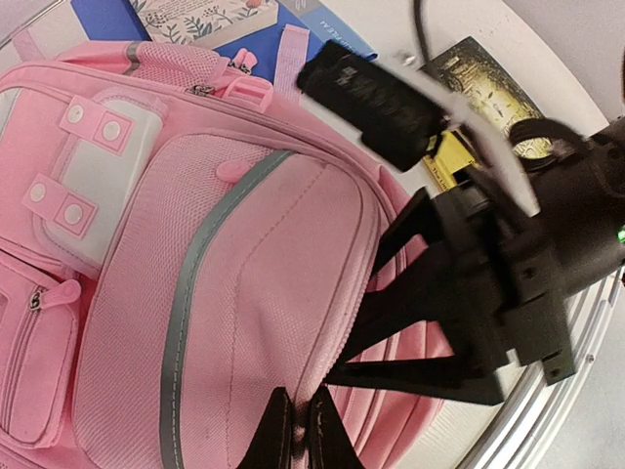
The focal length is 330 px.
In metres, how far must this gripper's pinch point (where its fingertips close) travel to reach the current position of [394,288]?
0.049

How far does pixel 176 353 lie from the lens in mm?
144

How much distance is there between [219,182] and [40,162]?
15.0 centimetres

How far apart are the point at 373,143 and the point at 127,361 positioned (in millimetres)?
166

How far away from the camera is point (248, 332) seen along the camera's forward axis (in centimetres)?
13.8

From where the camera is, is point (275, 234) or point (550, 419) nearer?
point (275, 234)

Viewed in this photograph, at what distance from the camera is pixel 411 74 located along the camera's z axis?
0.333 ft

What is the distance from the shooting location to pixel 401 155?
109 mm

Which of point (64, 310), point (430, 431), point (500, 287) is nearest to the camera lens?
point (500, 287)

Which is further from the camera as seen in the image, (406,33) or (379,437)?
(406,33)

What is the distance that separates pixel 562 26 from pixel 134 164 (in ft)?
2.236

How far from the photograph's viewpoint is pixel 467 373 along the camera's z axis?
0.346 ft

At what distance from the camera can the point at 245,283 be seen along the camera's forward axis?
147 millimetres

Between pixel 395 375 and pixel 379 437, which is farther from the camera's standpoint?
pixel 379 437

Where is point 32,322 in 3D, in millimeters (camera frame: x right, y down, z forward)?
(-182, 63, 166)

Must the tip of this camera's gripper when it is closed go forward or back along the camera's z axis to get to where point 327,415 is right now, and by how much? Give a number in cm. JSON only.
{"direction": "back", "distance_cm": 2.0}

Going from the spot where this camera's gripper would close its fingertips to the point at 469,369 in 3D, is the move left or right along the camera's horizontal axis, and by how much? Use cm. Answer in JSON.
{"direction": "right", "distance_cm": 6.1}

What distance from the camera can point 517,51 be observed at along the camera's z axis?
1.287 feet

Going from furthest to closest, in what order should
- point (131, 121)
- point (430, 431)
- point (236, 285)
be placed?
point (430, 431), point (131, 121), point (236, 285)

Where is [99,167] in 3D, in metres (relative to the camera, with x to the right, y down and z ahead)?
(-0.141, -0.042, 0.197)

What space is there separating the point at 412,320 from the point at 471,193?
2.19 inches

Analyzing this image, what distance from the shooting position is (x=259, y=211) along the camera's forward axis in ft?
0.541

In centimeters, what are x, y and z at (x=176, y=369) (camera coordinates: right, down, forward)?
(-6.1, 6.7, 14.1)

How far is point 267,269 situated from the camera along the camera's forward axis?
0.147m

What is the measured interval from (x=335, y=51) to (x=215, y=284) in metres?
0.113

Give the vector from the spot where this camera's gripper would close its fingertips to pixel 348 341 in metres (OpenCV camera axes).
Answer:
(0.017, -0.008, 0.029)

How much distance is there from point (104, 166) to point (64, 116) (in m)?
0.061
